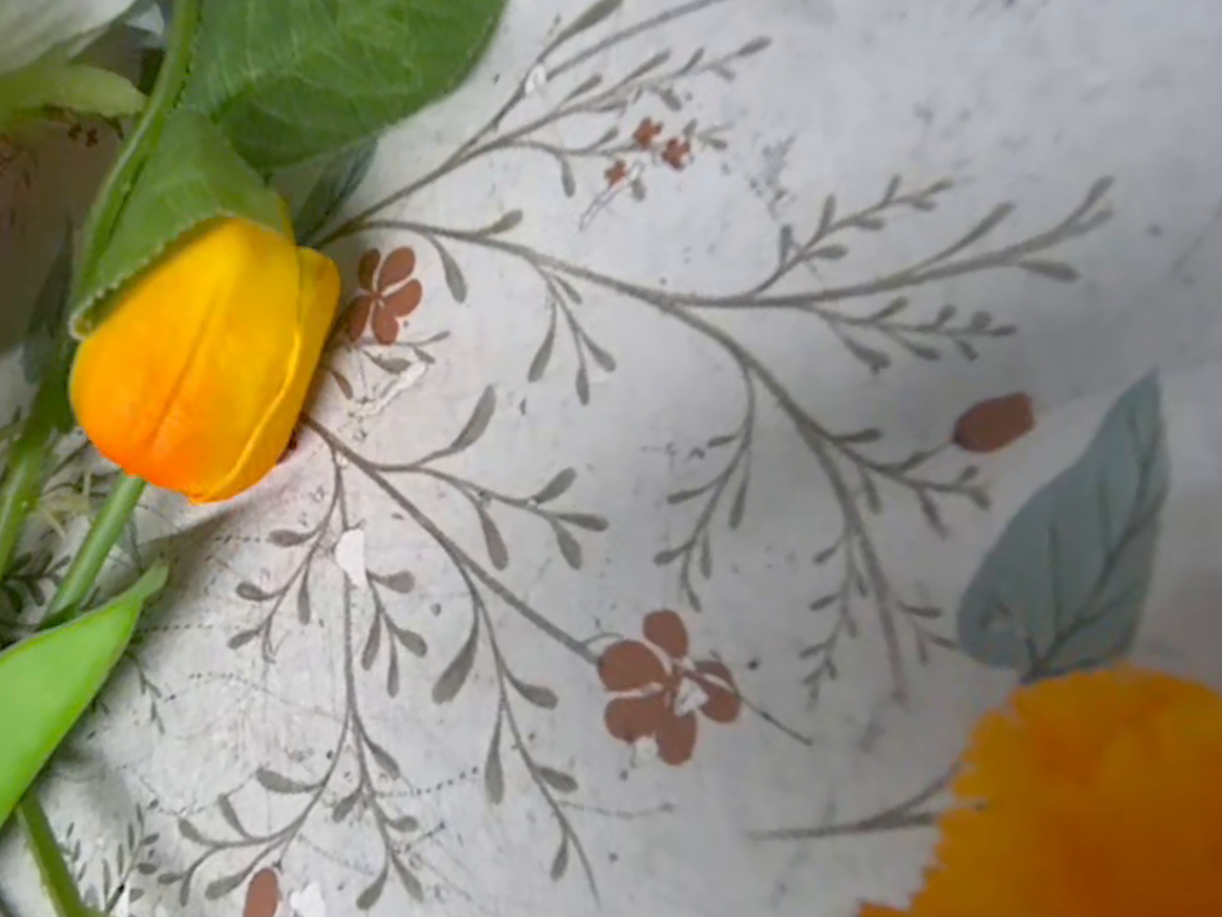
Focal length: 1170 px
| the orange bud at 193,373 breadth | 3.2 cm |
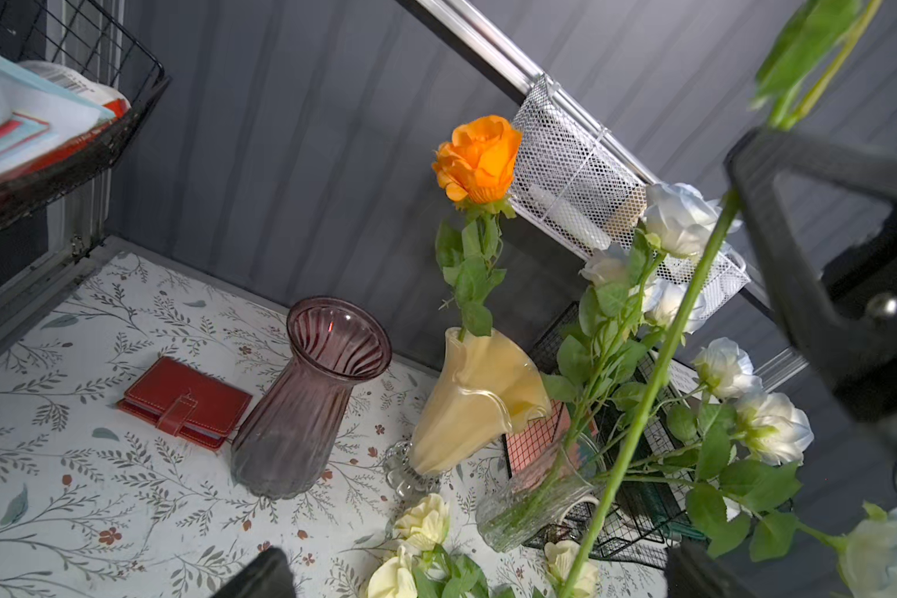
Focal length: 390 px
| the orange rose at 474,165 breadth | 6.5 cm |
